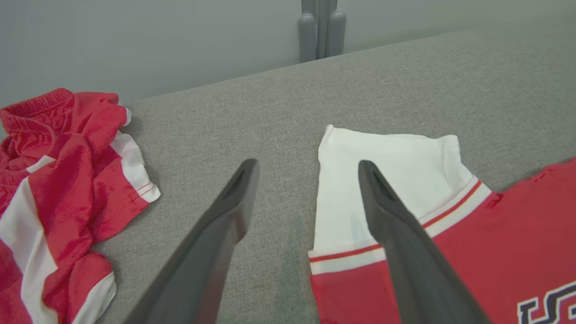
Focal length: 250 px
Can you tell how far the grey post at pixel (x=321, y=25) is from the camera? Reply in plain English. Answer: The grey post at pixel (x=321, y=25) has a depth from the camera of 55.3 centimetres.
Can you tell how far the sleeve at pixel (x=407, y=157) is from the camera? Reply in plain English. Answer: The sleeve at pixel (x=407, y=157) has a depth from the camera of 22.1 centimetres.
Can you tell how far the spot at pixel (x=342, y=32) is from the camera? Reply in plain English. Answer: The spot at pixel (x=342, y=32) has a depth from the camera of 56.6 centimetres.
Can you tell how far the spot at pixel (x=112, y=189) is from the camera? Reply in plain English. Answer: The spot at pixel (x=112, y=189) has a depth from the camera of 21.7 centimetres.
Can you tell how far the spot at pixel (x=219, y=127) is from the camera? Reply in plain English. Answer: The spot at pixel (x=219, y=127) has a depth from the camera of 26.2 centimetres.
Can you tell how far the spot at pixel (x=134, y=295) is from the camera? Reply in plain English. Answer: The spot at pixel (x=134, y=295) has a depth from the camera of 19.7 centimetres.
